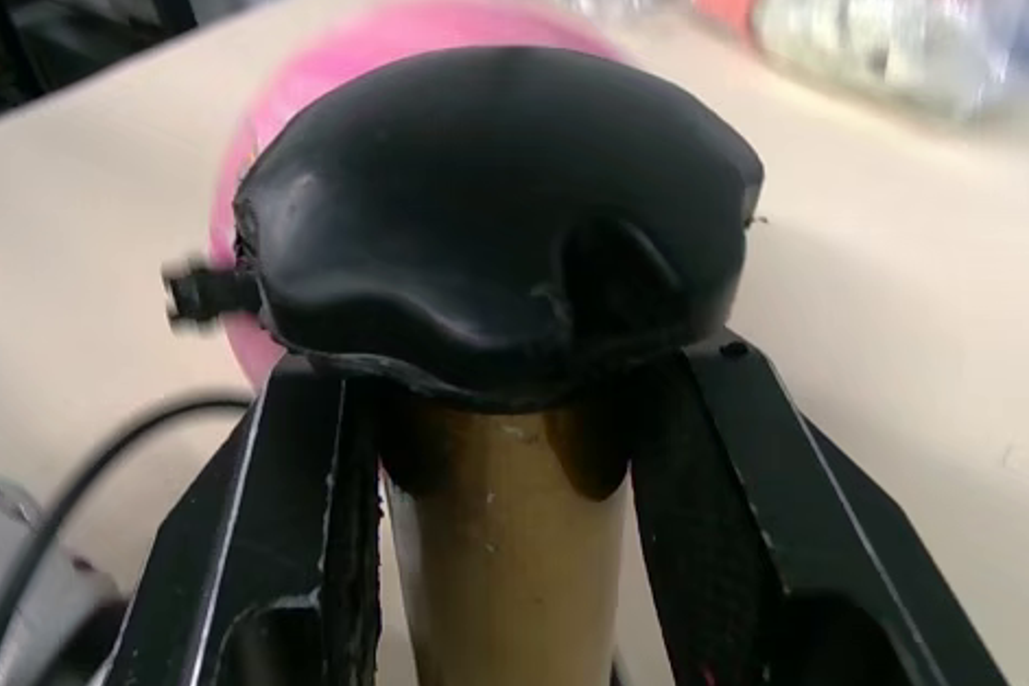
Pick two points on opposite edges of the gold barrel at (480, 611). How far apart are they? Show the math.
Actual size ≈ 2.6 cm
Endpoints: (405, 611), (614, 611)
Size in pixels = 614 − 405 = 209 px
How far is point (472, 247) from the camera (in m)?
0.063
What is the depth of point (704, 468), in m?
0.069
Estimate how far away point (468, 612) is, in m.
0.097
